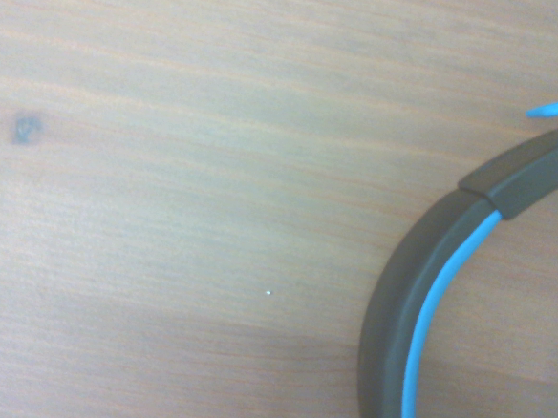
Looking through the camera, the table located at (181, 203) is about 15.2 cm away.
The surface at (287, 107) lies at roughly 15.2 cm from the camera.
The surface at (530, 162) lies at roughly 13.4 cm from the camera.
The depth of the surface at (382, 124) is 15.4 cm.
